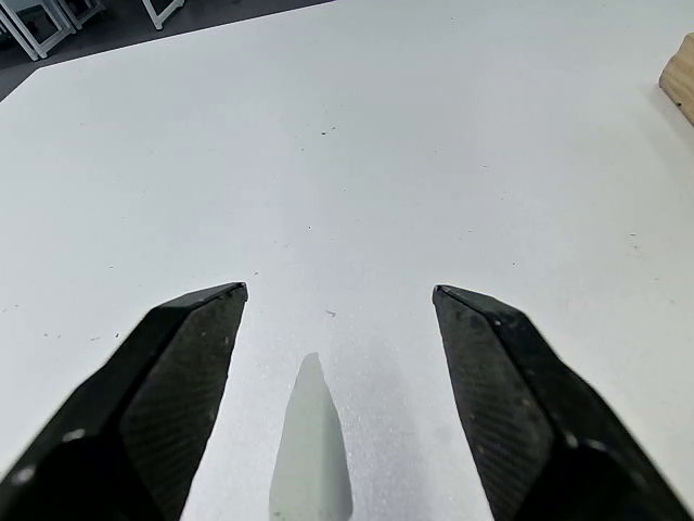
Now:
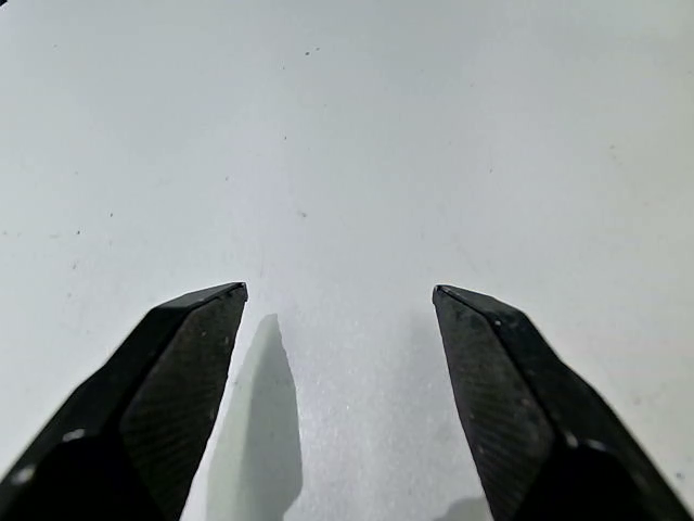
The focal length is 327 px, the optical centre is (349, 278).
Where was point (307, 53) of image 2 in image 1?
[326, 138]
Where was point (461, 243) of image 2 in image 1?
hidden
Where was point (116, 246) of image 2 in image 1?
hidden
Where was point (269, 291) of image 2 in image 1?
[307, 396]
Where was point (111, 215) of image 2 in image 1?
hidden
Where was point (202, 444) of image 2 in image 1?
on the gripper
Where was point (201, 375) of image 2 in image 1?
on the gripper
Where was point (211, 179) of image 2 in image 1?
[245, 274]
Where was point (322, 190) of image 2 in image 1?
[351, 284]
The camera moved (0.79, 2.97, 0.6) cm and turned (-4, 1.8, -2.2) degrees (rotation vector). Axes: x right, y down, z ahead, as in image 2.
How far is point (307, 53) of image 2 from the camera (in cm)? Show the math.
Same point in image 1: (326, 138)
Lens distortion: small
With the camera's turn undone = (326, 138) rotated by (4, -1.8, 2.2) degrees = (321, 109)
Parallax in y = 109 - 53 = 56 px
Pixels from centre = 109 - 278 = -169 px
Depth = (focal length · move down - pixels from centre · move ahead) / parallax = (327 · 2.97 - (-169) · 0.6) / 56 = (971.19 - (-101.4)) / 56 = 1072.59 / 56 = 19.2 cm
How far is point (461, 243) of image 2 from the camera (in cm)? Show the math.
Same point in image 1: hidden, so can't triangulate
Depth ≈ 11.9 cm
